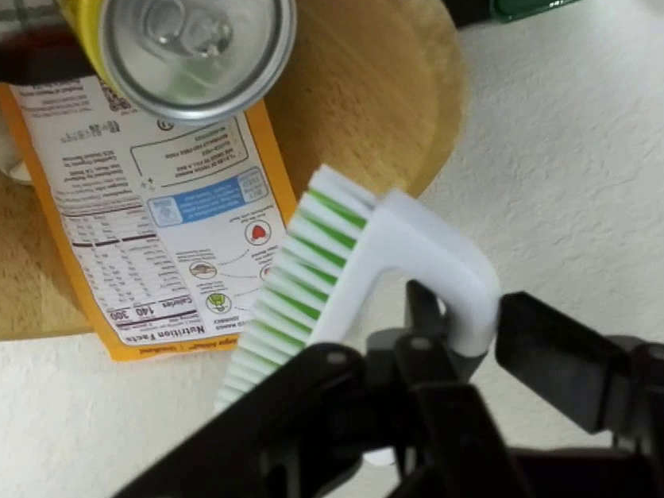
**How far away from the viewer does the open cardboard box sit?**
I can't see the open cardboard box here.

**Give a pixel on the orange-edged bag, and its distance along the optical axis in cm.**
(167, 233), 30.8 centimetres

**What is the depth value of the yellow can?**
15.7 centimetres.

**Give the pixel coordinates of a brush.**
(338, 268)

